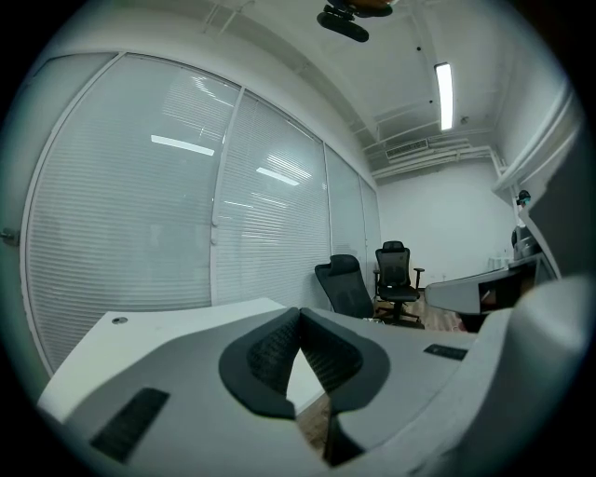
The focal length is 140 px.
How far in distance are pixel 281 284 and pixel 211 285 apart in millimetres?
474

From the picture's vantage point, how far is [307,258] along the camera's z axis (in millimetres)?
1159

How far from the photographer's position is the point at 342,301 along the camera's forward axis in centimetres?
101.1

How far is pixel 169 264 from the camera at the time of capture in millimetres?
502

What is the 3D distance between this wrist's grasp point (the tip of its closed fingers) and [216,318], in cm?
56.6

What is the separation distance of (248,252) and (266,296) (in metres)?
0.322

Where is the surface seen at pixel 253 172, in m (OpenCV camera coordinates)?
(-0.277, -0.411, 0.859)

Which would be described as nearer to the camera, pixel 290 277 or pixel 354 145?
pixel 290 277

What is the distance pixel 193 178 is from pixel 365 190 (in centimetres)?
267.6

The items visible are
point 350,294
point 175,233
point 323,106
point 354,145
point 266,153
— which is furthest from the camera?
point 354,145

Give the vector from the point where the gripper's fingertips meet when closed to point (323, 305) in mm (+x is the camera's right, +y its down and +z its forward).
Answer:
(261, 629, 1165)

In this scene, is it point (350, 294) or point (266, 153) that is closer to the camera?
point (266, 153)

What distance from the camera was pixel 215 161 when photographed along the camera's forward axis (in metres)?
0.680

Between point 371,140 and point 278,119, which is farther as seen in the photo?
point 371,140

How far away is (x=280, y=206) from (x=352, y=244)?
120.2 centimetres

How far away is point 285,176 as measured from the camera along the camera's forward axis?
105.3 cm

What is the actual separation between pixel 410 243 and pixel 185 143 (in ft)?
12.209

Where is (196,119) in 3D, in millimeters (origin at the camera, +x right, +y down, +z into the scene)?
(-590, -684, 582)

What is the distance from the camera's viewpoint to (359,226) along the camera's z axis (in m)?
2.022

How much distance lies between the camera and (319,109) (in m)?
1.626

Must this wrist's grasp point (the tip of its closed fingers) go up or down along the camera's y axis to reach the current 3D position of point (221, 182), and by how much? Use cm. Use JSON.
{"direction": "up", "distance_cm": 34.9}

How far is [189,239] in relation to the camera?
578 mm

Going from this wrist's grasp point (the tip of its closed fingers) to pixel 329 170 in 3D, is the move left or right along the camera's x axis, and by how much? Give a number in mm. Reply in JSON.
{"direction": "right", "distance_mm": 381}

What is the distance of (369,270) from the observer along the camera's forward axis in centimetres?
221.9

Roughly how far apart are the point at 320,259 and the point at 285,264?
42.6cm

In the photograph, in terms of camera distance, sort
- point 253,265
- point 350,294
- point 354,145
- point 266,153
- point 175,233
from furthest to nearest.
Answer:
point 354,145 > point 350,294 > point 266,153 > point 253,265 > point 175,233

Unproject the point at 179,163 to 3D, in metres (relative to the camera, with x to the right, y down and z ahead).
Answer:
(-0.591, -0.364, 0.545)
